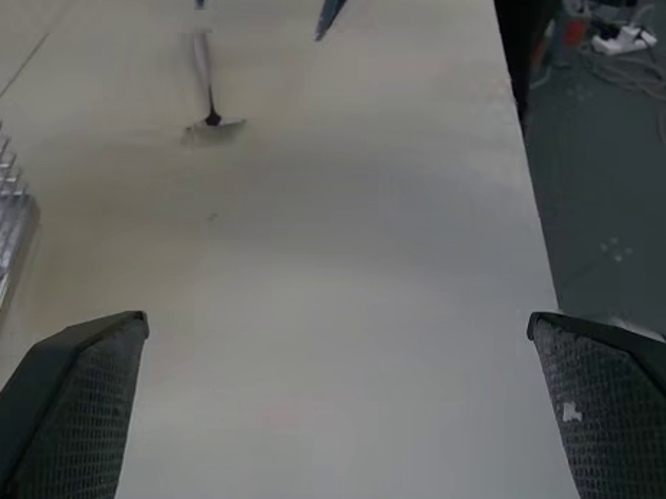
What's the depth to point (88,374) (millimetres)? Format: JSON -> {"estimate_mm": 72}
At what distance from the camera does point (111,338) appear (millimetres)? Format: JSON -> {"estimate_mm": 82}
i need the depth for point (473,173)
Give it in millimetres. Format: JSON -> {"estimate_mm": 393}
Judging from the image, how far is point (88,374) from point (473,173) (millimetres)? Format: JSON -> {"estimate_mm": 352}
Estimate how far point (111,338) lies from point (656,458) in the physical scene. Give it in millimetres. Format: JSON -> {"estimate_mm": 74}
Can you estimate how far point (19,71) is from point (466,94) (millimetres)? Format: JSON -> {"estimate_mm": 343}
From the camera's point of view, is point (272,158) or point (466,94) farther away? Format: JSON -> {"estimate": "point (466,94)"}
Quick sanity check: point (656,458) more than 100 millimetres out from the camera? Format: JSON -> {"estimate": false}
